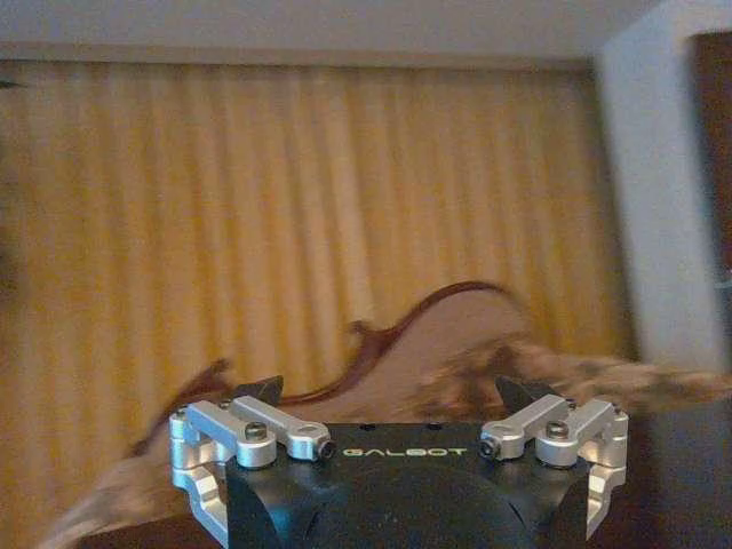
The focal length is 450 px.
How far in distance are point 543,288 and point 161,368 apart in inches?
72.05

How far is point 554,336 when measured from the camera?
227.8cm

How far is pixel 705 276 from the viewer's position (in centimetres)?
170.5

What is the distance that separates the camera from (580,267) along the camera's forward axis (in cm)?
233.9

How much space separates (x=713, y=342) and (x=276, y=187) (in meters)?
1.869

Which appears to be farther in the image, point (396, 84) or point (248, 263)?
point (396, 84)

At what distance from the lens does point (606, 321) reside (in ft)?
7.697

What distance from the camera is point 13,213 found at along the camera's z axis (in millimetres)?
1749

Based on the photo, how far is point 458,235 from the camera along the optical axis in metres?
2.212

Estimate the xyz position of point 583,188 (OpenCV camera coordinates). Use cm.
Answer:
(114.0, -48.9, 238.3)

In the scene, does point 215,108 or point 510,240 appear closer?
point 215,108

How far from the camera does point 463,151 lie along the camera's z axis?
225.4cm

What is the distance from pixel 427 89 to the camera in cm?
224.0

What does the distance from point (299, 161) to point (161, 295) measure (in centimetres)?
83.4

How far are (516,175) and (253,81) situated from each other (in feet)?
4.470

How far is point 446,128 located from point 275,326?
1.274 meters

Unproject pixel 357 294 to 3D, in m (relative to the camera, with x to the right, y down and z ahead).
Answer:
(-0.052, 0.065, 2.055)

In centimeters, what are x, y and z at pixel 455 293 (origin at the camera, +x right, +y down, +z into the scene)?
(32.5, 4.9, 169.1)

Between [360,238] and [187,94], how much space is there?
992 millimetres

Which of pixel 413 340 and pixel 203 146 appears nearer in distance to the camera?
pixel 413 340

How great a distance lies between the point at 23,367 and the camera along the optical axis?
1.714m

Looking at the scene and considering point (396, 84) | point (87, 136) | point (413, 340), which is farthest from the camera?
point (396, 84)

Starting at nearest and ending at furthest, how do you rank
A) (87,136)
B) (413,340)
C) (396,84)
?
(413,340) < (87,136) < (396,84)
